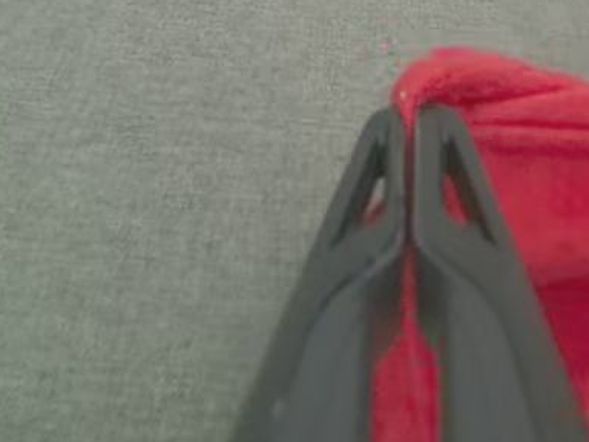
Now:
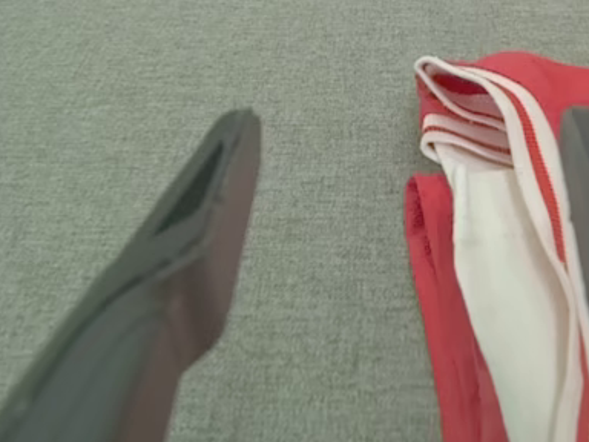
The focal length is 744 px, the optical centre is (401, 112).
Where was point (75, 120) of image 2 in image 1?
[56, 167]
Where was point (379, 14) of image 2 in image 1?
[455, 25]
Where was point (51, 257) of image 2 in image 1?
[37, 412]
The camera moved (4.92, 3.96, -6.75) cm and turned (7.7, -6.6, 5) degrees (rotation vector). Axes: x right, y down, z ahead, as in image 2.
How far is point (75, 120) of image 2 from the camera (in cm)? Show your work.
In image 1: (56, 167)
Lens distortion: small
Without the rotation = (56, 167) rotated by (-7.7, 6.6, -5) degrees = (159, 290)
Disparity in y = 290 - 120 = 170 px
Pixels from centre = 290 - 112 = 178 px
Depth = (focal length * move down - pixels from centre * move ahead) / disparity = (744 * 3.96 - 178 * (-6.75)) / 170 = (2946.24 - (-1201.5)) / 170 = 4147.74 / 170 = 24.4 cm
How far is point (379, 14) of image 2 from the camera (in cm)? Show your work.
In image 1: (455, 25)
Lens distortion: small
Without the rotation = (455, 25) rotated by (-7.7, 6.6, -5) degrees = (538, 117)
Disparity in x = 538 - 379 = 159 px
Pixels from centre = 538 - 401 = 137 px
Depth = (focal length * move right - pixels from centre * move ahead) / disparity = (744 * 4.92 - 137 * (-6.75)) / 159 = (3660.48 - (-924.75)) / 159 = 4585.23 / 159 = 28.8 cm
